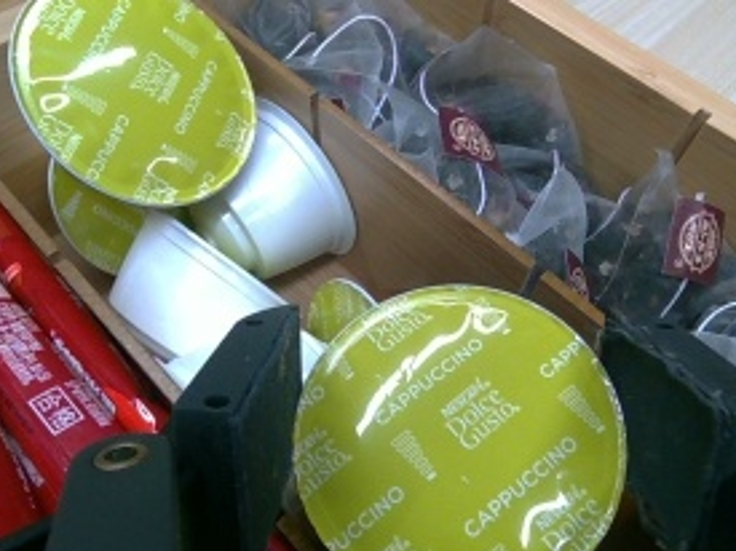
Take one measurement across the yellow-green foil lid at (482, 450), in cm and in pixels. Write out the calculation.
Actual size ≈ 4.8 cm
Edges: (295, 450), (624, 450)
Size in the image = 624 − 295 = 329 px
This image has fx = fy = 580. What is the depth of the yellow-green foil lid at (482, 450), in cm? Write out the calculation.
Depth = focal length × actual size ÷ size in the image = 580 × 4.8 ÷ 329 = 8.5 cm
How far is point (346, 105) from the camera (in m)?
0.157
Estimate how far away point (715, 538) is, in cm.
7.2
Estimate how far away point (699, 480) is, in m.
0.072
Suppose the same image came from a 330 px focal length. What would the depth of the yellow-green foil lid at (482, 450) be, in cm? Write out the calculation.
Depth = focal length × actual size ÷ size in the image = 330 × 4.8 ÷ 329 = 4.8 cm
